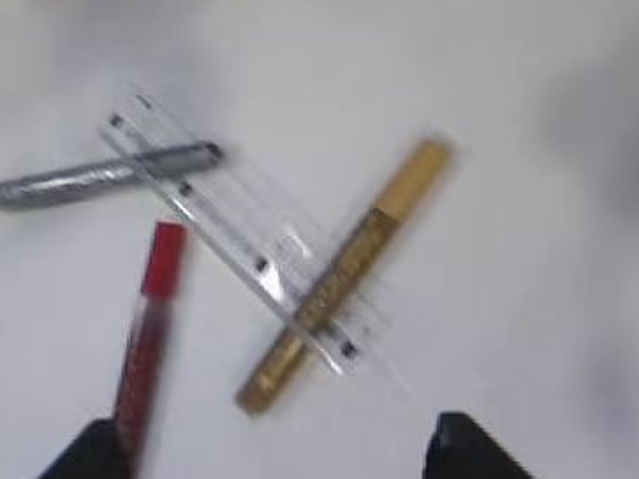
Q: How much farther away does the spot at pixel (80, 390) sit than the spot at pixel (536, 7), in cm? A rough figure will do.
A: 6 centimetres.
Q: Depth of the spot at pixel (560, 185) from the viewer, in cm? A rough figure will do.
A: 32 centimetres.
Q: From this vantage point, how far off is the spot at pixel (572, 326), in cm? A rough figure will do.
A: 31 centimetres.
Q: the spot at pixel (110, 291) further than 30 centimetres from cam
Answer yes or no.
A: Yes.
